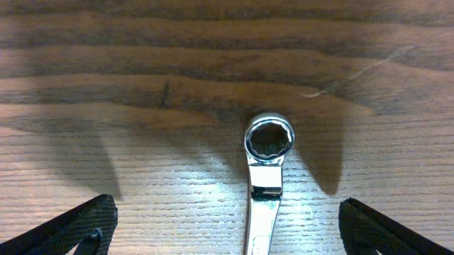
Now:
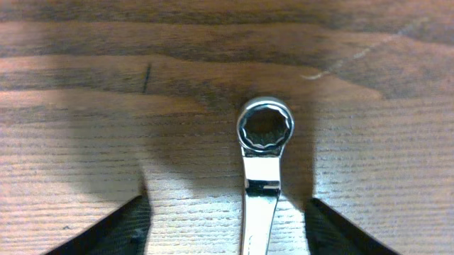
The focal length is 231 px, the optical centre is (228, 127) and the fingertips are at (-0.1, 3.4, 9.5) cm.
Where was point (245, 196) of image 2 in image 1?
[250, 201]
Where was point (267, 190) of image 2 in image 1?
[267, 195]
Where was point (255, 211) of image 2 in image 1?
[258, 215]
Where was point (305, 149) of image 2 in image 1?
[305, 158]
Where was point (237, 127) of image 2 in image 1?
[244, 138]
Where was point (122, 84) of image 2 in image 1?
[143, 100]
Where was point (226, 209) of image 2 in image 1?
[231, 212]
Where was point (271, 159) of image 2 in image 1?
[274, 167]
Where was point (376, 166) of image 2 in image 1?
[369, 175]
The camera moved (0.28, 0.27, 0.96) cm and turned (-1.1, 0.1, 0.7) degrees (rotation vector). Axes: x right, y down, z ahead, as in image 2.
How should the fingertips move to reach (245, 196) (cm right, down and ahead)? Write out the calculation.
In image 1: (250, 201)
Lens distortion: small
Corrected for the turn = (250, 201) rotated by (1.1, -0.1, -0.7) degrees = (250, 196)
Shift in x = 250 − 245 = 5 px, too small to triangulate
Depth by eye ≈ 8.1 cm
Right of the camera = (x − centre x) × depth / focal length = (245 − 228) × 8.1 / 231 = 0.6 cm
Down from the camera = (y − centre y) × depth / focal length = (196 − 127) × 8.1 / 231 = 2.4 cm
From the fingertips = (right, down, depth) − fingertips = (0.6, 2.4, 8.1) − (-0.1, 3.4, 9.5) = (0.7, -1.0, -1.4) cm
Between the fingers? maybe
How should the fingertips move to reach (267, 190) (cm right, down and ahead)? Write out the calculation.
In image 1: (267, 195)
Lens distortion: small
Corrected for the turn = (267, 195) rotated by (1.1, -0.1, -0.7) degrees = (267, 190)
Shift in x = 267 − 267 = 0 px, too small to triangulate
Depth by eye ≈ 7.9 cm
Right of the camera = (x − centre x) × depth / focal length = (267 − 228) × 7.9 / 231 = 1.3 cm
Down from the camera = (y − centre y) × depth / focal length = (190 − 127) × 7.9 / 231 = 2.2 cm
From the fingertips = (right, down, depth) − fingertips = (1.3, 2.2, 7.9) − (-0.1, 3.4, 9.5) = (1.4, -1.2, -1.6) cm
Between the fingers? no
